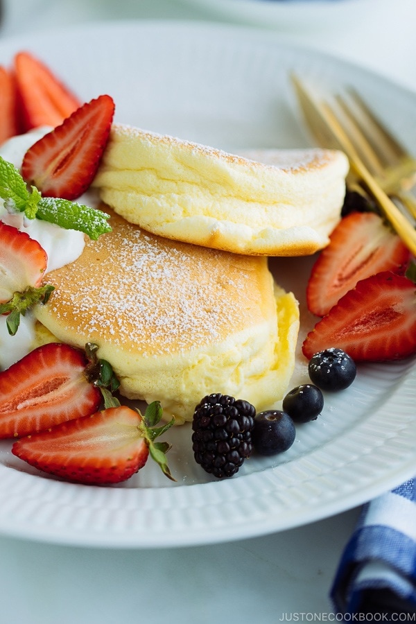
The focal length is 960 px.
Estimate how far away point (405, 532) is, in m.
0.27
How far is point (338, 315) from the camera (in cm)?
32.6
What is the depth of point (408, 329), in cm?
32.0
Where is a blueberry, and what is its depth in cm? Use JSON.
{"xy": [332, 369], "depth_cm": 31.0}
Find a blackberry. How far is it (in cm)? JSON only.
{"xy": [222, 434], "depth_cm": 28.3}
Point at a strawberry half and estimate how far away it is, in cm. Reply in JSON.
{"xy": [91, 447], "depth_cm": 28.2}
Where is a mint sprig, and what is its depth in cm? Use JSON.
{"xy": [73, 216], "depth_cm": 31.3}
